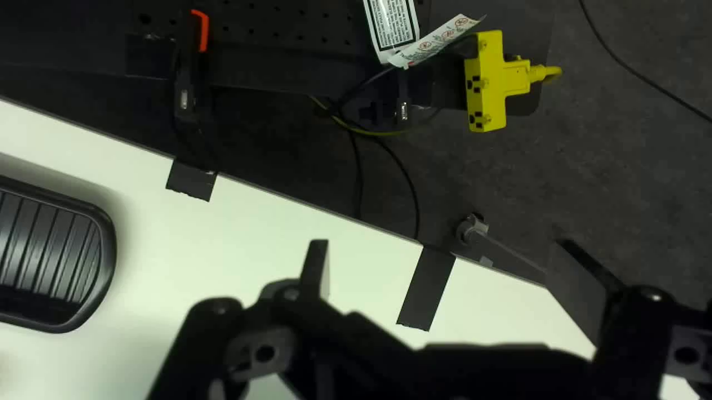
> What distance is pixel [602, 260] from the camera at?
about 1519 mm
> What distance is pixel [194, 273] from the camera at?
about 497 mm
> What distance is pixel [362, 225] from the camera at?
about 521 mm
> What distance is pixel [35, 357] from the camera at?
about 485 mm
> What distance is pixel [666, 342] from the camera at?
about 89 mm
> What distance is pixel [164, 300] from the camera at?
about 497 mm
